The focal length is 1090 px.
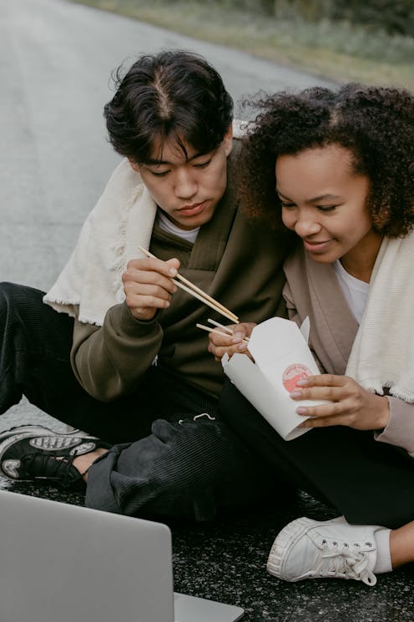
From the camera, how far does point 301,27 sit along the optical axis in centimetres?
2569

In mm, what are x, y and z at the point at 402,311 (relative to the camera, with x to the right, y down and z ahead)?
(454, 0, 2533)

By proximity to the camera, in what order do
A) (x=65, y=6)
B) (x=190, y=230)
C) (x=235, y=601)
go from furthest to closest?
(x=65, y=6), (x=190, y=230), (x=235, y=601)

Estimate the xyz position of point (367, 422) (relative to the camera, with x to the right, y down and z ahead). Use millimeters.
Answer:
(360, 250, 2445)

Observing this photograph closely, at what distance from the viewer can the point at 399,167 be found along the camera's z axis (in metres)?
2.50

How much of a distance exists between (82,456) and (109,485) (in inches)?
12.7

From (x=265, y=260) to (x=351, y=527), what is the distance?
71 cm

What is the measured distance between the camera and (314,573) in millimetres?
2522

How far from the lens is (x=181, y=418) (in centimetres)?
291

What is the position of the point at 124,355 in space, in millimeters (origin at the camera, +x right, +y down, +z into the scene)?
(-202, 108, 2669)

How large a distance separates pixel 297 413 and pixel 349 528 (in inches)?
16.4

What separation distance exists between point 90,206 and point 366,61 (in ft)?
33.5

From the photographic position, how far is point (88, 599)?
211cm

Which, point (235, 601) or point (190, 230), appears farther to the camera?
point (190, 230)

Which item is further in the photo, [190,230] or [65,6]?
[65,6]

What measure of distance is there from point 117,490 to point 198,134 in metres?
0.88

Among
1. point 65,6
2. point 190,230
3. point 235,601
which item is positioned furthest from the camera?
point 65,6

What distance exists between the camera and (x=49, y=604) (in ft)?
7.14

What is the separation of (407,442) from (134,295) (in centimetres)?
71

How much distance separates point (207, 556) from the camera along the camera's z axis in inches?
105

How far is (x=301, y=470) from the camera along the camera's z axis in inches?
103

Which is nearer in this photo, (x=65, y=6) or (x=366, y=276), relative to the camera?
(x=366, y=276)

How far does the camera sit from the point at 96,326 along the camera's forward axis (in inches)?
112
